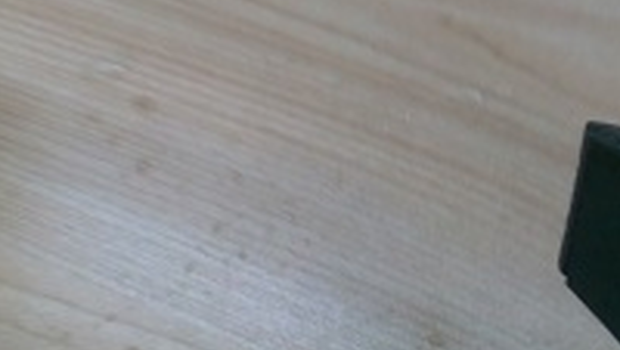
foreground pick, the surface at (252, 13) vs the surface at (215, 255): surface at (215, 255)
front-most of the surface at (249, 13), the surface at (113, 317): surface at (113, 317)
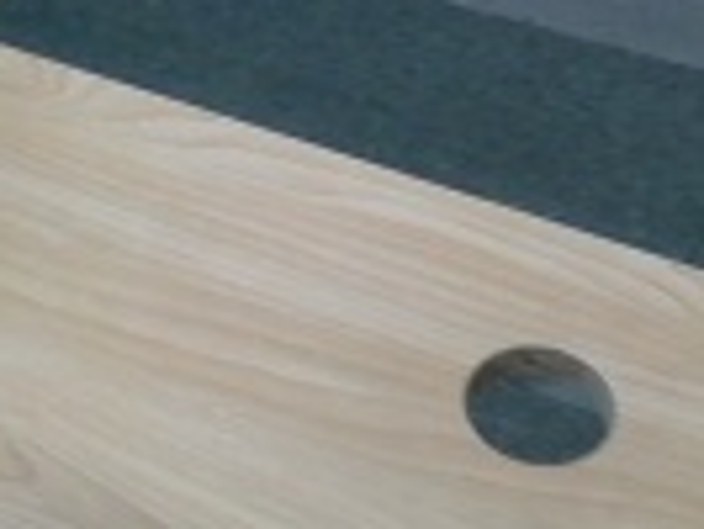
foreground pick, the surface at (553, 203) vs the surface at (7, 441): surface at (7, 441)
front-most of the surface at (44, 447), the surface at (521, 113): surface at (44, 447)
